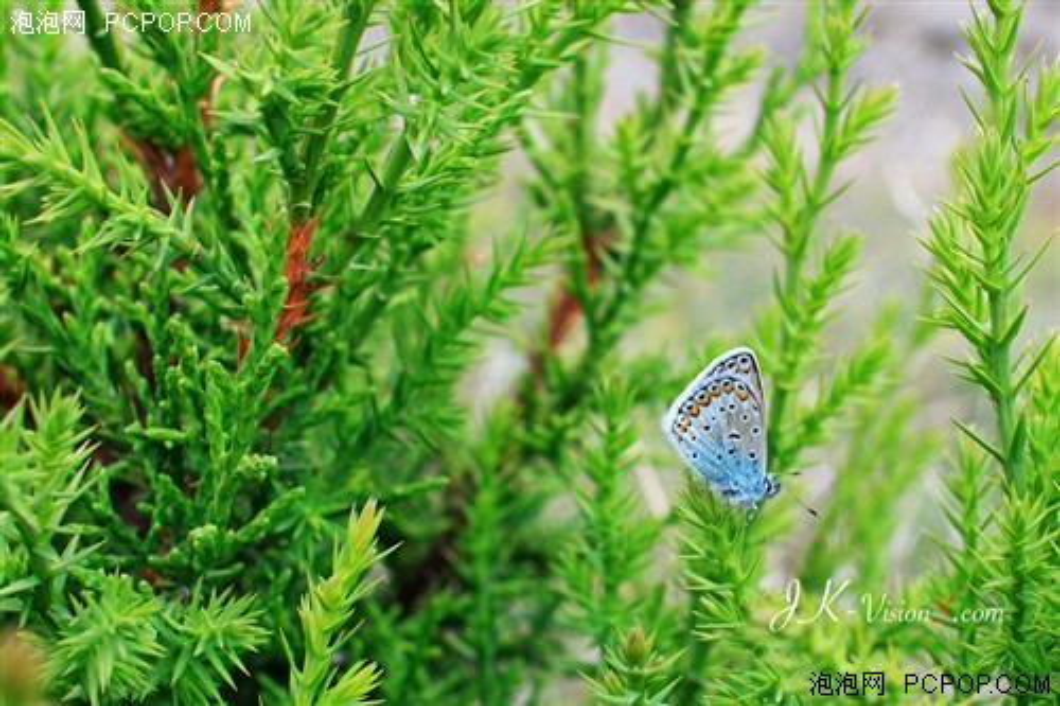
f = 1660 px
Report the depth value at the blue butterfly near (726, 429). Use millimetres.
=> Roughly 183 millimetres.
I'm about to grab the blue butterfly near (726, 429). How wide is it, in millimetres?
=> Roughly 11 millimetres.
